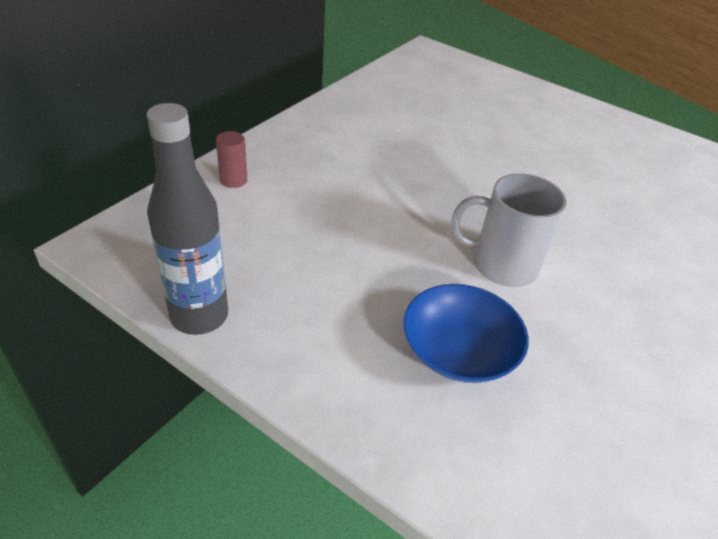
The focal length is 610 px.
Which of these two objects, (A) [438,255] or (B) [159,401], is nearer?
(A) [438,255]

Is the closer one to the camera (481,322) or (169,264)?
(169,264)

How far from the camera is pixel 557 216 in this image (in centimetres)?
63.0

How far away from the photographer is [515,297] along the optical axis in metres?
0.681

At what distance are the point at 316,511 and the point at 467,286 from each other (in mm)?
965

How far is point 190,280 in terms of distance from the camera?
1.820ft

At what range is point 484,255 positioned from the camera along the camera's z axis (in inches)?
27.12

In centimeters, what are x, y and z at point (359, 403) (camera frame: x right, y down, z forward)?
(0.1, 12.5, 56.4)

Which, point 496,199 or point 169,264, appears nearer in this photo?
point 169,264

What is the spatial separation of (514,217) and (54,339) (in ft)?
2.863

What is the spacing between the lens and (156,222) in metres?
0.514

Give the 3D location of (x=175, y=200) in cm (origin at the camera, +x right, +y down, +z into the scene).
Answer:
(-15.2, -5.7, 50.2)

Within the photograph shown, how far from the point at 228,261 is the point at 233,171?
139 millimetres

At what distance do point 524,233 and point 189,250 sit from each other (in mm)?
341

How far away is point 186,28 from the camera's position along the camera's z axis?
102.0 centimetres

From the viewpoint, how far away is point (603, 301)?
687 mm

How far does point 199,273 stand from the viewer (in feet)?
1.813

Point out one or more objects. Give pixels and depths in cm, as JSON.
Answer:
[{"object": "cylinder", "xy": [231, 160], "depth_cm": 75.4}, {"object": "mug", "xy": [512, 231], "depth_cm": 64.1}, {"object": "bowl", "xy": [466, 332], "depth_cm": 63.2}, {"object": "bottle", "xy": [185, 228], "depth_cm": 51.3}]
